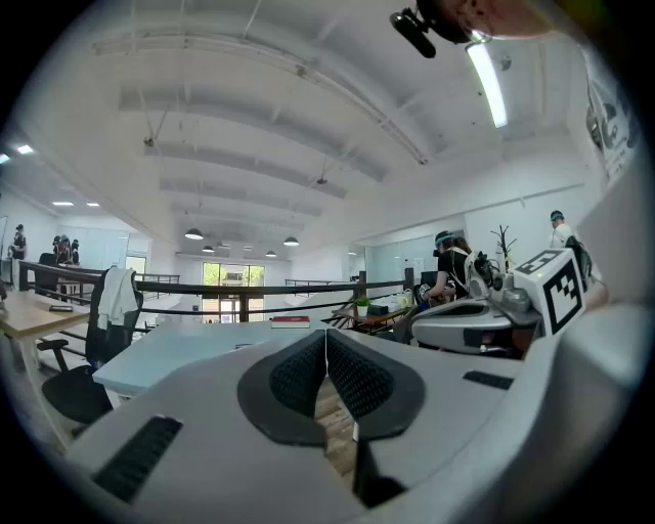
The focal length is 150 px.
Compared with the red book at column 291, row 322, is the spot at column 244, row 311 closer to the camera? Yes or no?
no

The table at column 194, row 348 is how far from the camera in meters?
0.56 meters

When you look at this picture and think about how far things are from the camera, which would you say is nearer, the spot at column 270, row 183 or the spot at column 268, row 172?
the spot at column 268, row 172

